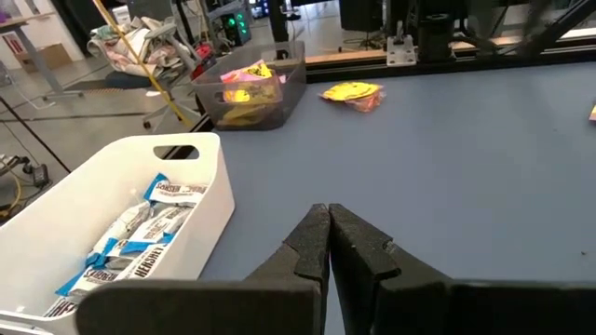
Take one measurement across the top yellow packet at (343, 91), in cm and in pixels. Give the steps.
Real span ~ 9.2 cm
Edges: (322, 95), (378, 85)
Span in the image = sqrt((378 - 322)**2 + (95 - 85)**2) = 57 px
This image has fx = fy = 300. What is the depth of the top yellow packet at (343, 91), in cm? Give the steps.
Depth = focal length * real span / span in the image = 300 * 9.2 / 57 = 48.4 cm
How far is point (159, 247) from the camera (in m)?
0.241
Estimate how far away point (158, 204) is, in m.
0.326
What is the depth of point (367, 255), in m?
0.068
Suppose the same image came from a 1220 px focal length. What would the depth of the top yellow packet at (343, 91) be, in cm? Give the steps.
Depth = focal length * real span / span in the image = 1220 * 9.2 / 57 = 196.9 cm
